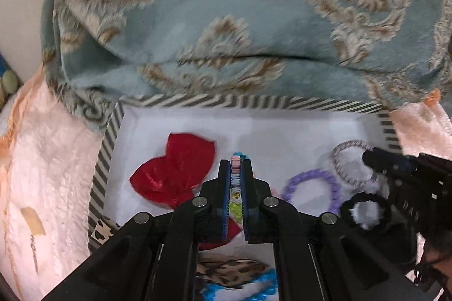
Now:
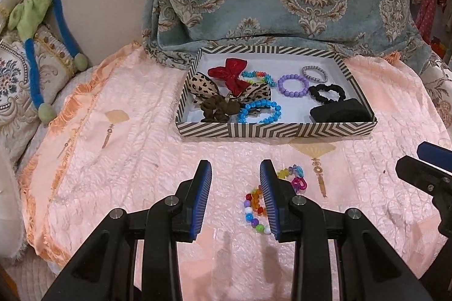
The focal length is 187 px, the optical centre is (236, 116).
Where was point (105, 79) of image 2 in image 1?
[17, 133]
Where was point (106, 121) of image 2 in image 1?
[25, 226]
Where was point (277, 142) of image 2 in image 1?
out of view
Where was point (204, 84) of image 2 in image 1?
hidden
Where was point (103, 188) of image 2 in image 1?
out of view
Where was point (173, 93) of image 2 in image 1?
[82, 217]
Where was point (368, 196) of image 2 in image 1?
out of view
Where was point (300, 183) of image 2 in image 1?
out of view
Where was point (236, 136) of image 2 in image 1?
out of view
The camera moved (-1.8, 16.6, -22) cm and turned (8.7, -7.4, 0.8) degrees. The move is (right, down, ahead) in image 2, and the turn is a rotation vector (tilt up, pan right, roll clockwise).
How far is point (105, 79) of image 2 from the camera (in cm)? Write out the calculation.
Same point in image 1: (17, 133)
Lens distortion: too large to triangulate
Depth: about 40.9 cm
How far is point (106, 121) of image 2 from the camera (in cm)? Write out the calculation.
Same point in image 1: (25, 226)
Lens distortion: too large to triangulate
Depth: about 32.1 cm
